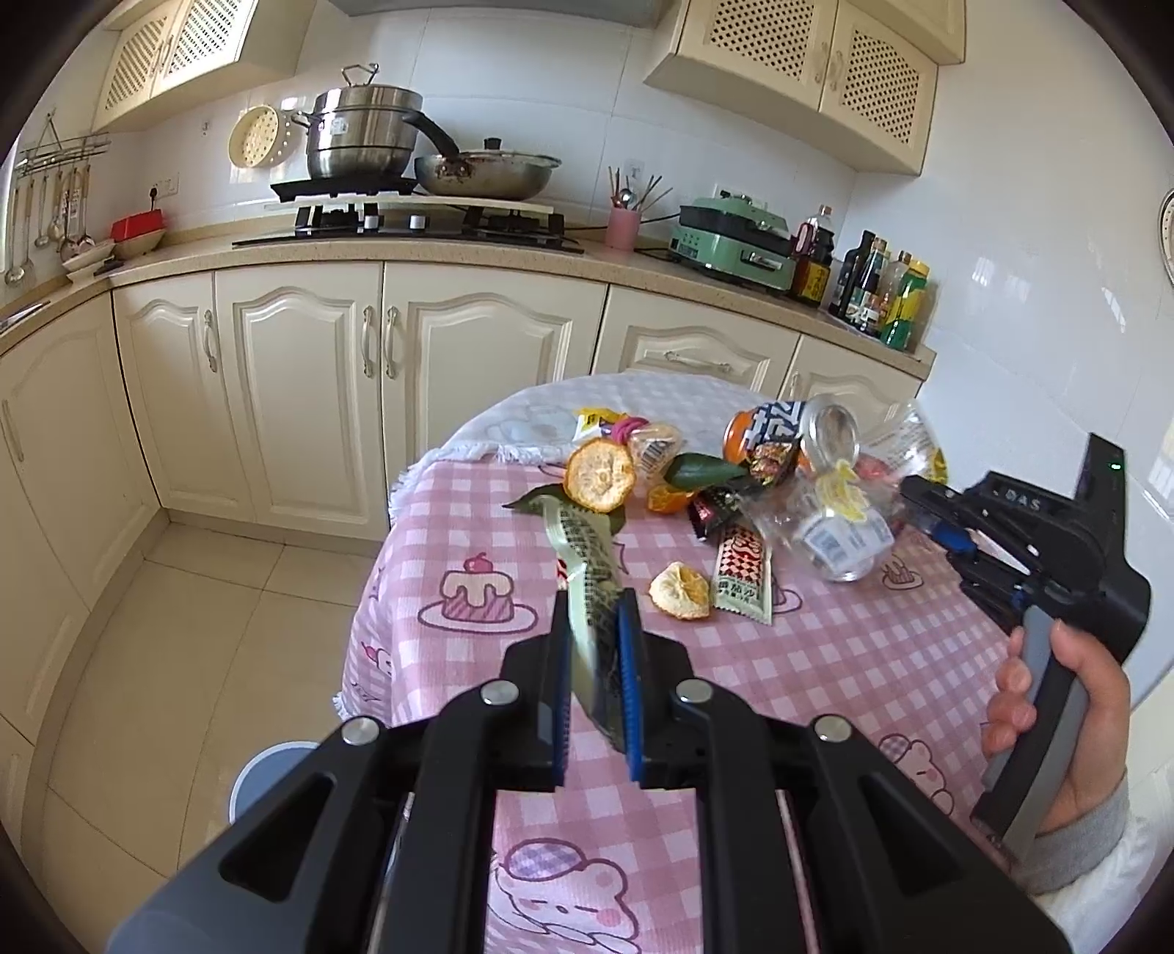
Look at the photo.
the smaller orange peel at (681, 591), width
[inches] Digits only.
1.3
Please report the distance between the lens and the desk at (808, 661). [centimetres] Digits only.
21.0
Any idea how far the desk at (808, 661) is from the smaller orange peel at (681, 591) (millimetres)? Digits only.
82
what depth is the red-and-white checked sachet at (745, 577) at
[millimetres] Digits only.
253
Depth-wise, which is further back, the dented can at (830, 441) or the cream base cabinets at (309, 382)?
cream base cabinets
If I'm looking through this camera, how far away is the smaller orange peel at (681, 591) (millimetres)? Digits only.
226
